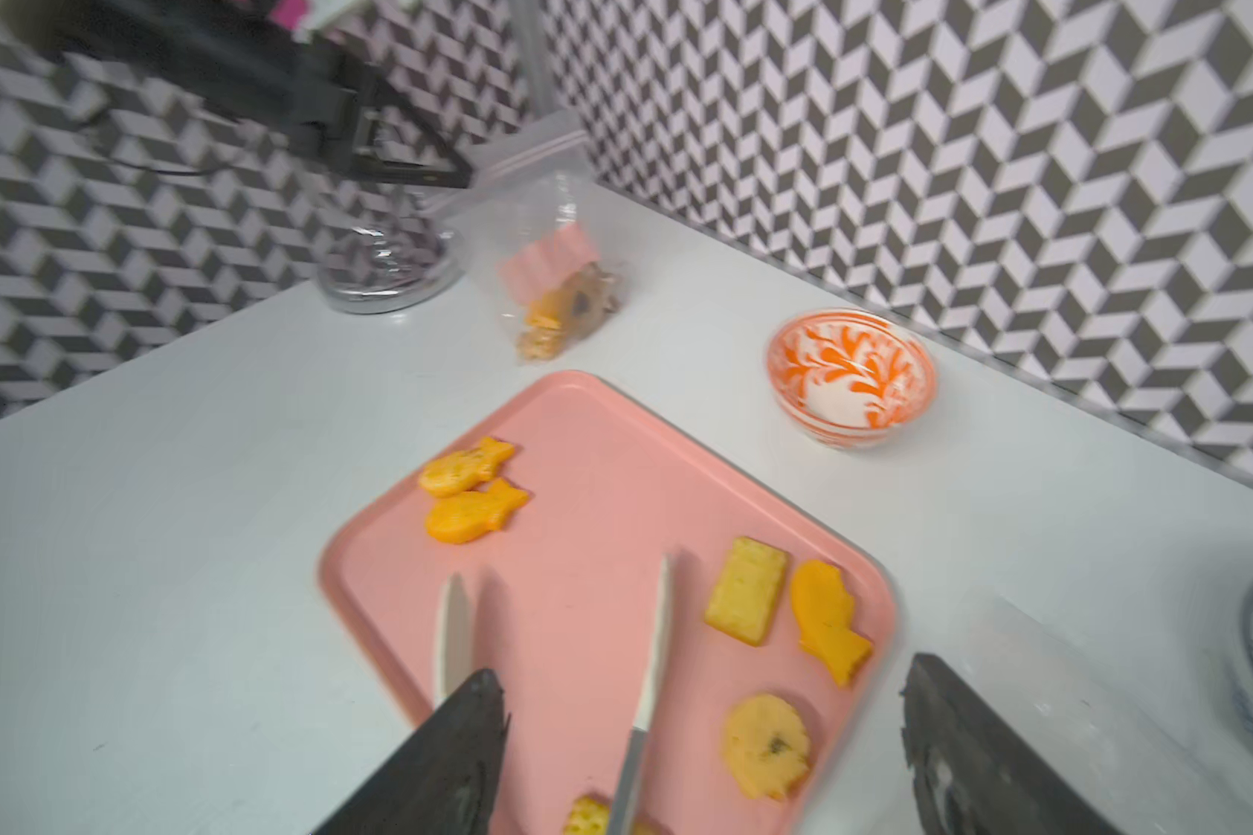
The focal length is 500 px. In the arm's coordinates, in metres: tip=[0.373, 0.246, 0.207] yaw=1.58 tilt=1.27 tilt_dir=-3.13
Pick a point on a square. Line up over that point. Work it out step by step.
Square: at (746, 590)
Where the gripper would land: below the image
Gap right in the image ≈ 0.039 m
Gap up in the image ≈ 0.112 m
Image right, in the arm's axes = (cos(yaw), sin(yaw)) = (cos(1.58), sin(1.58)) = (-0.009, 1.000)
Image up, in the arm's axes = (-sin(yaw), cos(yaw)) = (-1.000, -0.009)
Move = gap right · image right + gap up · image up = 0.039 · (-0.009, 1.000) + 0.112 · (-1.000, -0.009) = (-0.112, 0.038) m
New position = tip + move = (0.373, 0.246) + (-0.112, 0.038) = (0.261, 0.284) m
Length of the move = √((-0.112)² + 0.038²) = 0.118 m
Already lined up (within 0.02 m)? 0.118 ≥ 0.02, so no
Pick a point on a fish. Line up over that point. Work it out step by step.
Fish: at (827, 630)
Where the gripper would land: below the image
Gap right in the image ≈ 0.082 m
Gap up in the image ≈ 0.089 m
Image right, in the arm's axes = (cos(yaw), sin(yaw)) = (cos(1.58), sin(1.58)) = (-0.009, 1.000)
Image up, in the arm's axes = (-sin(yaw), cos(yaw)) = (-1.000, -0.009)
Move = gap right · image right + gap up · image up = 0.082 · (-0.009, 1.000) + 0.089 · (-1.000, -0.009) = (-0.090, 0.081) m
New position = tip + move = (0.373, 0.246) + (-0.090, 0.081) = (0.283, 0.327) m
Length of the move = √((-0.090)² + 0.081²) = 0.121 m
Already lined up (within 0.02 m)? 0.121 ≥ 0.02, so no
